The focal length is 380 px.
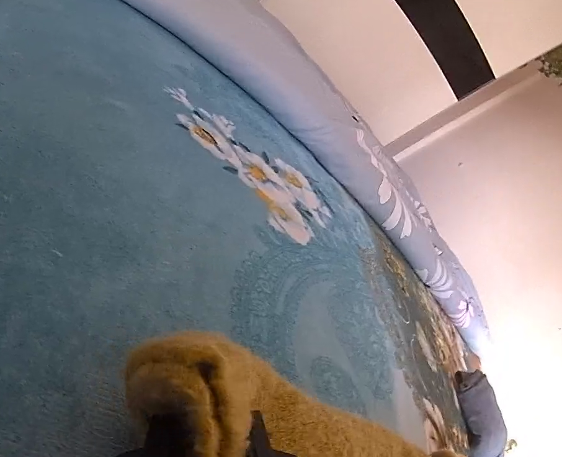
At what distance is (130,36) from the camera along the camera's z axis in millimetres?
327

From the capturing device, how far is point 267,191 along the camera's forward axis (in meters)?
0.353

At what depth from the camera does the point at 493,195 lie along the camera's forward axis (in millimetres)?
2820

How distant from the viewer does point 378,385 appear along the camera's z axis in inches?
12.46

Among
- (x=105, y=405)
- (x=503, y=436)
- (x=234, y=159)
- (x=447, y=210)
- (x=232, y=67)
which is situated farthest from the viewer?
(x=447, y=210)

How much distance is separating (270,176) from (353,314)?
15.6 centimetres

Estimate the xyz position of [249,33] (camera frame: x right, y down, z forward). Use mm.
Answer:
(-31, -292, 514)

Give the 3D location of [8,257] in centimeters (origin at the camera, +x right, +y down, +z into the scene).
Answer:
(-9.8, 0.6, 11.3)

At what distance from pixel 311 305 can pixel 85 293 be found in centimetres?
19.0

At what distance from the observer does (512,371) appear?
6.472 ft

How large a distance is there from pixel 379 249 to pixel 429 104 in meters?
1.707

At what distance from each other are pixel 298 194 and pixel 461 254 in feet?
8.889

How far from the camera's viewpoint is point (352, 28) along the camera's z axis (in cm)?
167.4

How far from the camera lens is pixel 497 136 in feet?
10.148

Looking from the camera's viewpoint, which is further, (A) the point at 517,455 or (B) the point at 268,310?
(A) the point at 517,455

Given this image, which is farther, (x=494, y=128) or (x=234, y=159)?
(x=494, y=128)

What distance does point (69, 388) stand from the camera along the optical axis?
0.105 meters

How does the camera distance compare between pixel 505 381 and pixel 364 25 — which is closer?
pixel 364 25

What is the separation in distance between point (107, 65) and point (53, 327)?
0.743ft

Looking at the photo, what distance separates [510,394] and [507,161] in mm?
1935

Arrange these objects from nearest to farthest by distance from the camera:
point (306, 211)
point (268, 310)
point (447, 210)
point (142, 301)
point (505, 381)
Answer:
1. point (142, 301)
2. point (268, 310)
3. point (306, 211)
4. point (505, 381)
5. point (447, 210)

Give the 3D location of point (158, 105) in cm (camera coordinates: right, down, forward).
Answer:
(-9.1, -10.1, 28.4)

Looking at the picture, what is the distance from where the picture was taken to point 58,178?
0.156 metres
